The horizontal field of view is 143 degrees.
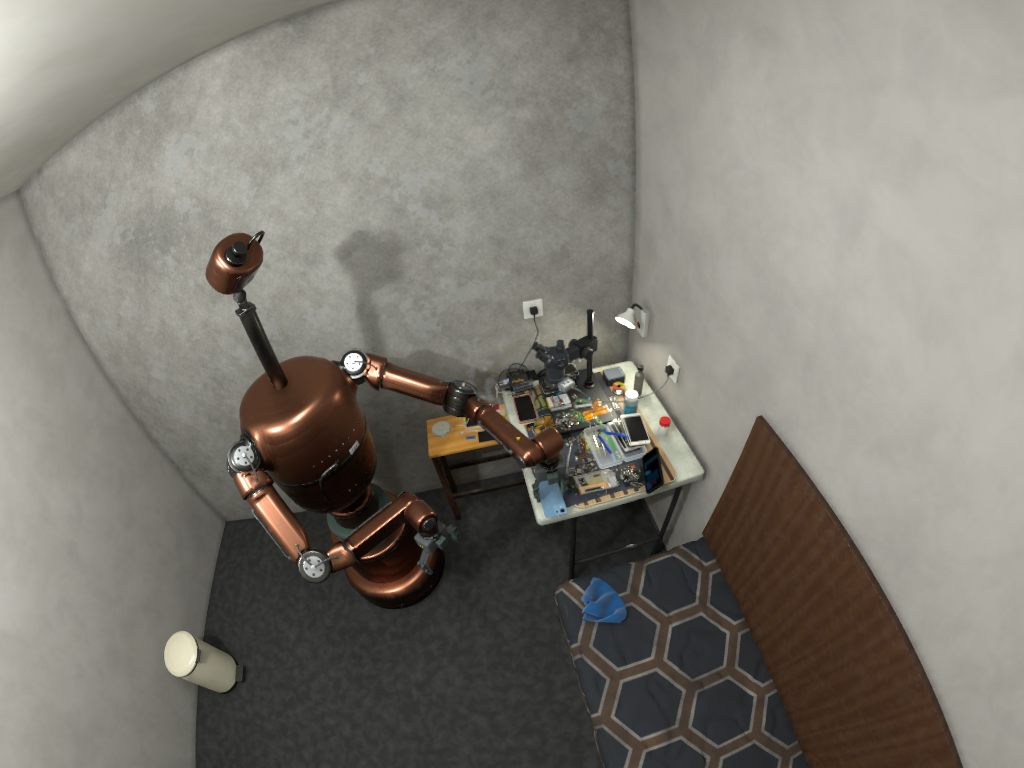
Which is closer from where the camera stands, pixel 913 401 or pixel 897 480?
pixel 913 401

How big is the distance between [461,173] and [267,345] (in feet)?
2.840

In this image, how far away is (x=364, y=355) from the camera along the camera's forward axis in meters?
1.290

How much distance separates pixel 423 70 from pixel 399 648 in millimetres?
2372

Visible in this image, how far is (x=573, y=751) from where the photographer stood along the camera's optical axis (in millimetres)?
1197

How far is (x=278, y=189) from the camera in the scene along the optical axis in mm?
1178

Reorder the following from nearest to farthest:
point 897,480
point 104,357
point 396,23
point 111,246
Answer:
point 897,480 → point 396,23 → point 111,246 → point 104,357

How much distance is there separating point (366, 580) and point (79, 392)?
1.724 m

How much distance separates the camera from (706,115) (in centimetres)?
88.7

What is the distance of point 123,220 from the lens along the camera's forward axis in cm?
101.8

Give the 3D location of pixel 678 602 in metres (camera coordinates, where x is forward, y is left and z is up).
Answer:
(1.251, -0.601, -0.789)

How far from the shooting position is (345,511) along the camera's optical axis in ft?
4.801

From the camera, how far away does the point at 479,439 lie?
1840 mm

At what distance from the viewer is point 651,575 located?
135.7 cm

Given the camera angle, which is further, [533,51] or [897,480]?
[533,51]

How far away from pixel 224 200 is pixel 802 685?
2.534 metres

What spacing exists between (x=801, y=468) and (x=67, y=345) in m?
2.886

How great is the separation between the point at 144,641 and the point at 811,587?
2723 millimetres

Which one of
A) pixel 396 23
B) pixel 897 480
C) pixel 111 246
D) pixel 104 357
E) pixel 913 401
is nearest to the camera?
pixel 913 401

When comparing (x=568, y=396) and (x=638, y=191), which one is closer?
(x=638, y=191)

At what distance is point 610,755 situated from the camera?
88.0 cm

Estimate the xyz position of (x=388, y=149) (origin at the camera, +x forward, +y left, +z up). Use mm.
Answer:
(1195, 421, 799)

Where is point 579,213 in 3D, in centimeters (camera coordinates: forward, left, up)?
(148.4, -26.2, 66.3)
